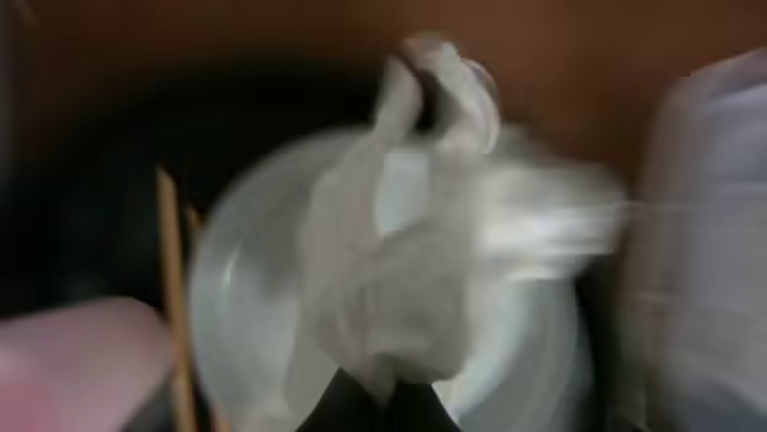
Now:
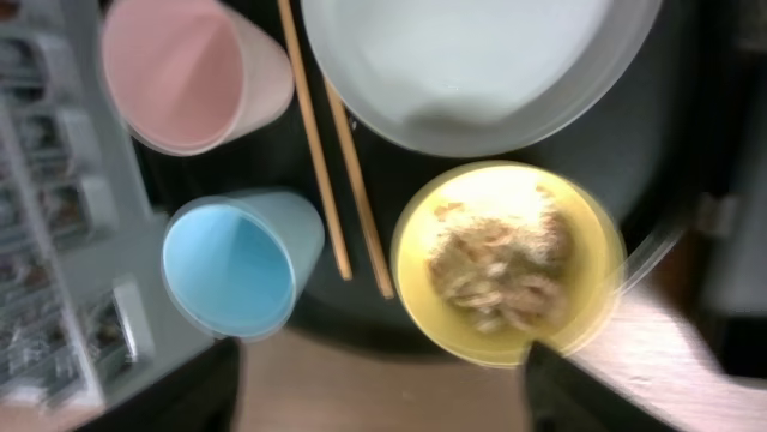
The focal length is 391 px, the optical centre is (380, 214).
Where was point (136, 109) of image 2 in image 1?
out of view
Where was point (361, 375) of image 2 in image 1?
out of view
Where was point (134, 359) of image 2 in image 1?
out of view
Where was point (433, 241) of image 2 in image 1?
out of view
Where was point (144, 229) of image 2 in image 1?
out of view
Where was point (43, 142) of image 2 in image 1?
out of view
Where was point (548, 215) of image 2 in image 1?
out of view
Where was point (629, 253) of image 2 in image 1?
out of view
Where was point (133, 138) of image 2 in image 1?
out of view
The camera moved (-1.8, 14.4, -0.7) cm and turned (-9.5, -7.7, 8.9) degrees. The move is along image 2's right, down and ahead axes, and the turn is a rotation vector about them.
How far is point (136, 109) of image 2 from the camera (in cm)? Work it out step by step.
Match in image 1: out of view, so can't triangulate
Depth ~ 19.2 cm
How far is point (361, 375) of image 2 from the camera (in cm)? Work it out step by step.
Match in image 1: out of view, so can't triangulate
Depth ~ 31.0 cm
